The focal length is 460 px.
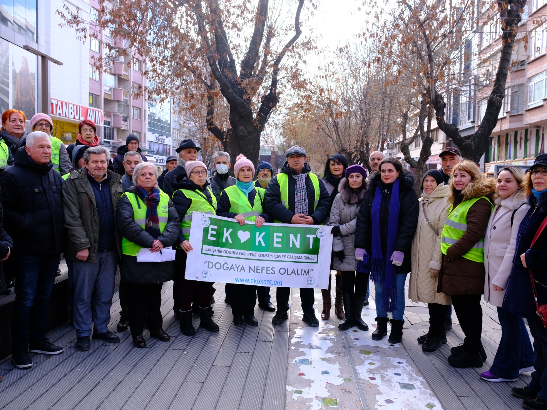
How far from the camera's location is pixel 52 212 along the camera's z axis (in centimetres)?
439

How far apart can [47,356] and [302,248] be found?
2.96 metres

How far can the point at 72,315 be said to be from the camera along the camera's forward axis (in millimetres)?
5237

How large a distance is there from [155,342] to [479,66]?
582 inches

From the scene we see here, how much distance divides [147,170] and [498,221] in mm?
3471

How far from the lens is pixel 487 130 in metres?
10.6

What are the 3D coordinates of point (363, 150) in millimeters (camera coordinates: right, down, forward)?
(5552, -3378, 28611)

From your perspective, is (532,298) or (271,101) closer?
(532,298)

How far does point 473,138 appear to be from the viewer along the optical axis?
1093 centimetres

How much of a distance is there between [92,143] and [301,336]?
389 cm

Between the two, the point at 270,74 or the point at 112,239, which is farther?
the point at 270,74

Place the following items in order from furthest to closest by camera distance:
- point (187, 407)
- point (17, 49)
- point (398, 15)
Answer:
point (17, 49) → point (398, 15) → point (187, 407)

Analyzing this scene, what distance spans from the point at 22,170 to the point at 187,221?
1.81m

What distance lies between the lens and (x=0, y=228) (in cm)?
385

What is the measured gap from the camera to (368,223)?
17.2 ft

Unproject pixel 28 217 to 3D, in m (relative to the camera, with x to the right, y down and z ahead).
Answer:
(-2.29, 0.12, 4.24)

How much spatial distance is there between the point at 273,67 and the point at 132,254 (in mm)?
8458

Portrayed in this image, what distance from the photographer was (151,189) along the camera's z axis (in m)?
4.94

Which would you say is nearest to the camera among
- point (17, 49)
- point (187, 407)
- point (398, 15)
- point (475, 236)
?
point (187, 407)

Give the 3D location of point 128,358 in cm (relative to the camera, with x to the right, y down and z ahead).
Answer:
(-143, 152, 450)

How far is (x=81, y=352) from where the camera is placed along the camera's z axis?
4.63 m

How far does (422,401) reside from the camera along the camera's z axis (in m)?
3.76
